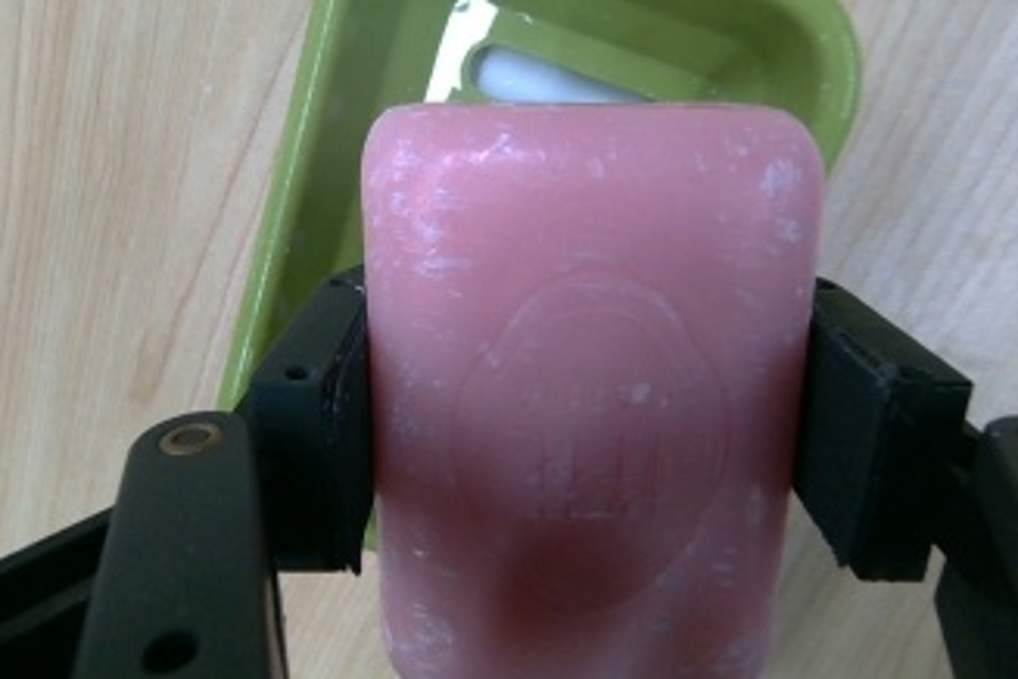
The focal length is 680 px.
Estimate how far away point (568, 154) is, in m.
0.07
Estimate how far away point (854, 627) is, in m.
0.17
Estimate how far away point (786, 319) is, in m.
0.08
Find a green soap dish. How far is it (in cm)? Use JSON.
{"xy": [680, 17], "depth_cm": 12.3}
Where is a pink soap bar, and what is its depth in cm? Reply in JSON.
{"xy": [593, 232], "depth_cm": 7.2}
